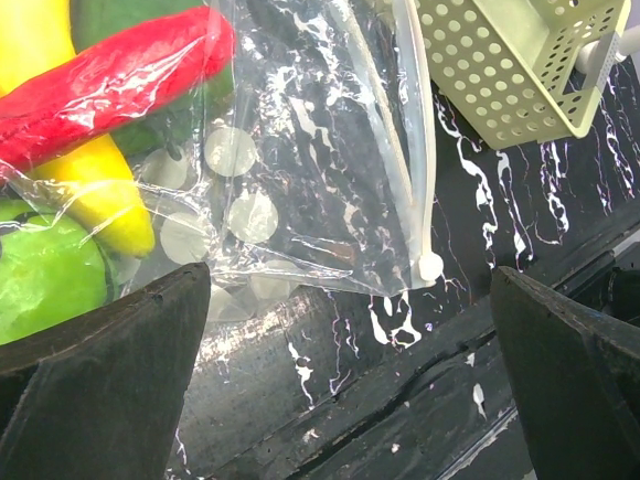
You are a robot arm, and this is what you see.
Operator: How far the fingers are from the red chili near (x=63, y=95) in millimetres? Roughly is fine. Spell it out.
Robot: One hundred eighteen millimetres.
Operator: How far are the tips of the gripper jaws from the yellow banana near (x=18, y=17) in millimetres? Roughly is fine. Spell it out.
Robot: One hundred fifty-six millimetres.
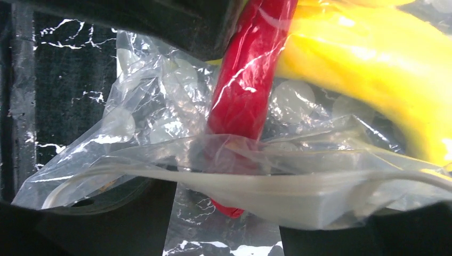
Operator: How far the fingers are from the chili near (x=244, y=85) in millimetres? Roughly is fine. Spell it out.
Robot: Sixty-five millimetres.
